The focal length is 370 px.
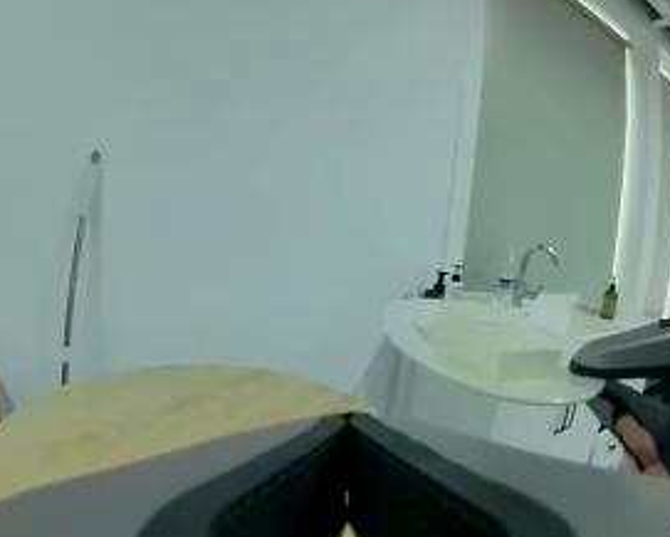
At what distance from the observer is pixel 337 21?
1.031 meters

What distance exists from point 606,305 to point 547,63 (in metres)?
1.212

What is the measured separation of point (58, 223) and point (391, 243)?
994 millimetres

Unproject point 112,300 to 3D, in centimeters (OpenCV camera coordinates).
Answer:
(-60.7, 9.5, 94.4)

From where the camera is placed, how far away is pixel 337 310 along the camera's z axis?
1197 mm

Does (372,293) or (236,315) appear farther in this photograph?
(372,293)

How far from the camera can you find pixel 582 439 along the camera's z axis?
1.106 m

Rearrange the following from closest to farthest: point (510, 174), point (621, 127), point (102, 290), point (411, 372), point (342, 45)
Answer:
point (102, 290) < point (342, 45) < point (411, 372) < point (510, 174) < point (621, 127)

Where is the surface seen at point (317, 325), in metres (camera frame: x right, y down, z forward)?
(-0.055, 0.181, 1.180)

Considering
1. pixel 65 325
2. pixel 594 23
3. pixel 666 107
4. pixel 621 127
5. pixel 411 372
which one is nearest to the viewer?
pixel 65 325

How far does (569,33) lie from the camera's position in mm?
1604

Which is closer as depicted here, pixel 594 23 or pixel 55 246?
pixel 55 246

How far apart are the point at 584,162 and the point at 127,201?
7.056 ft

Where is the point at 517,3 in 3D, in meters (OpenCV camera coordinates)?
(0.880, -1.266, 1.425)

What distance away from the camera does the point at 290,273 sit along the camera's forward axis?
3.670 ft

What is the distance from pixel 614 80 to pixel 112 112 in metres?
2.659

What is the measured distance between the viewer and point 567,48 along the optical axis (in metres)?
1.607

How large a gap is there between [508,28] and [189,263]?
167.5cm

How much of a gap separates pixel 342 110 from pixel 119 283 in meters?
0.823

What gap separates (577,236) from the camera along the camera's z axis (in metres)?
1.816

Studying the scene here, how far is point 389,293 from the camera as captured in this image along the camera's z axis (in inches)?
49.55

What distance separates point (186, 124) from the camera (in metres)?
0.937
